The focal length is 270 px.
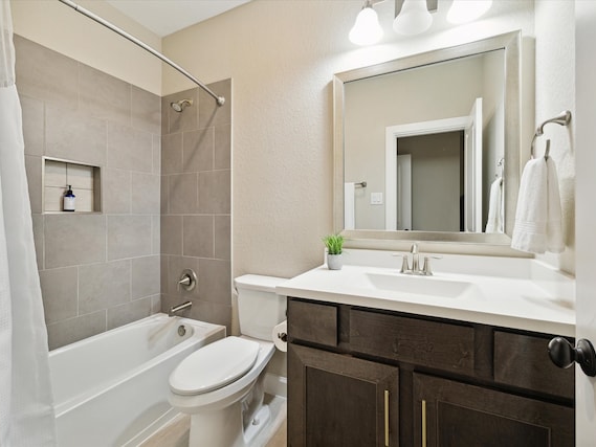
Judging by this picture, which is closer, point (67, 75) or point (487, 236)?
point (487, 236)

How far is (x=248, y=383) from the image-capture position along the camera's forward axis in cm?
126

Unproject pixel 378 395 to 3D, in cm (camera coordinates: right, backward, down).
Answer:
(27, -90, 57)

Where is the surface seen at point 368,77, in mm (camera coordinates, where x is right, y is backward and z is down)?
(374, -1426, -769)

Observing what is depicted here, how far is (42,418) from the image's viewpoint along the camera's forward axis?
3.21ft

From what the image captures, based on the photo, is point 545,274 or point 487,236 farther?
point 487,236

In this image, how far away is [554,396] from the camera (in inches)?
26.7

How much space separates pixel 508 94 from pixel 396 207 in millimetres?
678

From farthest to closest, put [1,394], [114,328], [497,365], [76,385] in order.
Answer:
[114,328] → [76,385] → [1,394] → [497,365]

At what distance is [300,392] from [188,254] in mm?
1365

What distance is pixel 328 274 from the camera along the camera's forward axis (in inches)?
49.6

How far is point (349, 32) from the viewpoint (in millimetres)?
1459

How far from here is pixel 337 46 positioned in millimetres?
1508

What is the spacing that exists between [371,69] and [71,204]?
6.21ft

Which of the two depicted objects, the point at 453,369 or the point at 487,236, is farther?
the point at 487,236

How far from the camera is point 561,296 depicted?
83 cm

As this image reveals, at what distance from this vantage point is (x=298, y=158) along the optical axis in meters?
1.63

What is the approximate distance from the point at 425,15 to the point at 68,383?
2598 mm

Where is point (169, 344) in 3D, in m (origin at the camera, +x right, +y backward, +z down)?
(-0.91, -1.98, 0.87)

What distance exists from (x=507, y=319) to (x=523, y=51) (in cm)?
115

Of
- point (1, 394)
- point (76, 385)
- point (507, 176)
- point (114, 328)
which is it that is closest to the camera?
point (1, 394)

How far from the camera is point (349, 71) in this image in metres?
1.46

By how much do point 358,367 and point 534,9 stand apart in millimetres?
1628
